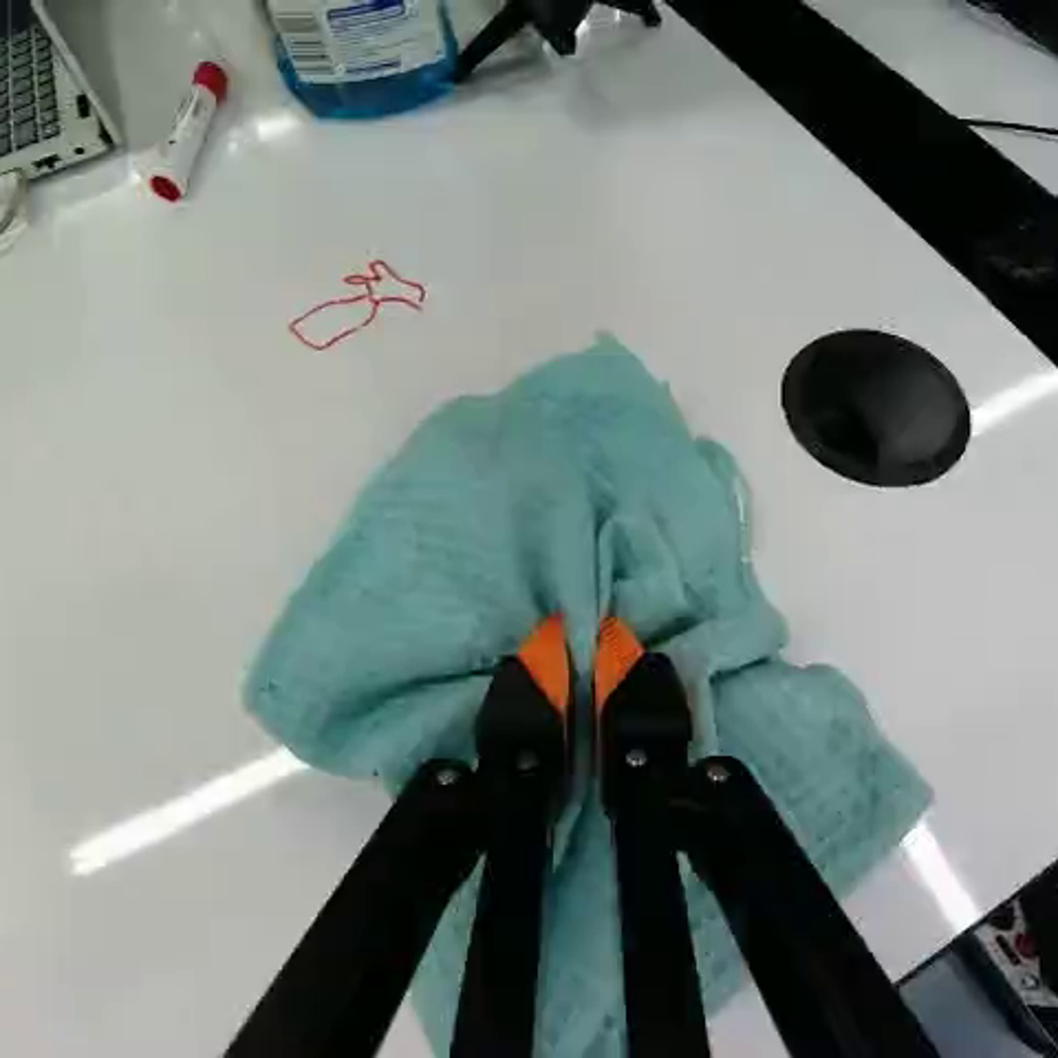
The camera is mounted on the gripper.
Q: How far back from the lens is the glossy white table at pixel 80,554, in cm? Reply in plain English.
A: The camera is separated from the glossy white table at pixel 80,554 by 23 cm.
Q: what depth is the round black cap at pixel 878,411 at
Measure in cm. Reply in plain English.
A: The distance between the lens and the round black cap at pixel 878,411 is 25 cm.
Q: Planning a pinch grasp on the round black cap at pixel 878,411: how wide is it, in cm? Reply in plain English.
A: The round black cap at pixel 878,411 is roughly 9 cm across.
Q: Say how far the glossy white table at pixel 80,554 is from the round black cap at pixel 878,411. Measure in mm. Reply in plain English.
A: The vector from the glossy white table at pixel 80,554 to the round black cap at pixel 878,411 has a length of 370 mm.
